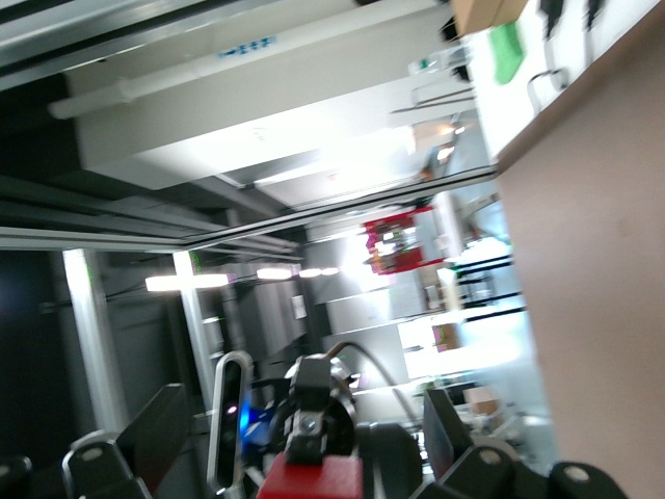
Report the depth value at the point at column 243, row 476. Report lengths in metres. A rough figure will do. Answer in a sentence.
I'd estimate 0.3 meters.
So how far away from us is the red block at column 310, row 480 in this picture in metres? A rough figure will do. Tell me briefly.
Roughly 0.2 meters from the viewpoint.
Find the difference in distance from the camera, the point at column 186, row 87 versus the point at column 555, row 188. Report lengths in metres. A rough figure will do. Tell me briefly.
About 1.9 meters.
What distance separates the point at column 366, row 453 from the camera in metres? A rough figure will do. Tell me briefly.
About 0.3 meters.
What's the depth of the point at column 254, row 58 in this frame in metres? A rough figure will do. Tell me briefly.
2.6 meters or so.
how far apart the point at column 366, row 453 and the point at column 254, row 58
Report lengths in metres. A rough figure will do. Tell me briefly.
Approximately 2.8 meters.
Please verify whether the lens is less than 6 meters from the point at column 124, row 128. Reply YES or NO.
YES
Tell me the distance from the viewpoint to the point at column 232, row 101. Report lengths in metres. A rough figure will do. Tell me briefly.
Roughly 2.7 meters from the viewpoint.
